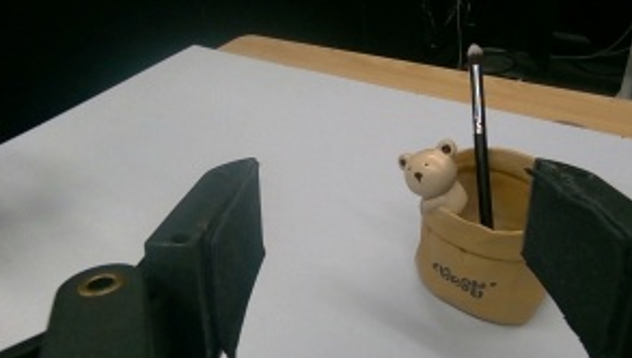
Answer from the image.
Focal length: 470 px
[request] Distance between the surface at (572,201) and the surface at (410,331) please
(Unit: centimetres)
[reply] 21.5 centimetres.
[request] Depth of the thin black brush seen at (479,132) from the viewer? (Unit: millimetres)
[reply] 265 millimetres.
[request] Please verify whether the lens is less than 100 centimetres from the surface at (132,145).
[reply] Yes.
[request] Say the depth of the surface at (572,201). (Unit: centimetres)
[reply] 7.9 centimetres.
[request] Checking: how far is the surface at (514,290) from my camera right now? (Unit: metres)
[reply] 0.240 metres.
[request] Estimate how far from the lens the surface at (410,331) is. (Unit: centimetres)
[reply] 27.6 centimetres.
